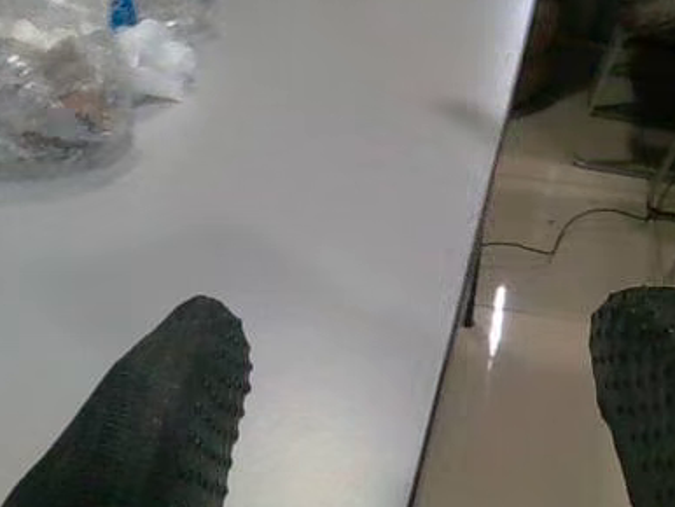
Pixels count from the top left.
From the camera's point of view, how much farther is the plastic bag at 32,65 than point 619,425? Roughly 22.8 cm
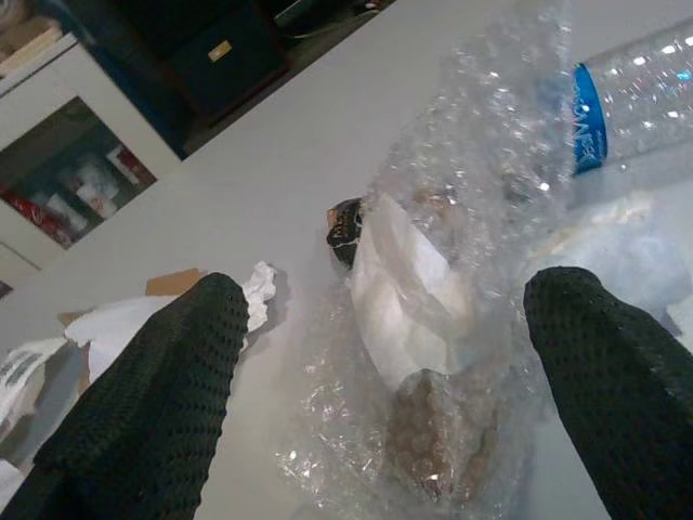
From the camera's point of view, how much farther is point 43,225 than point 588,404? Roughly 82.1 cm
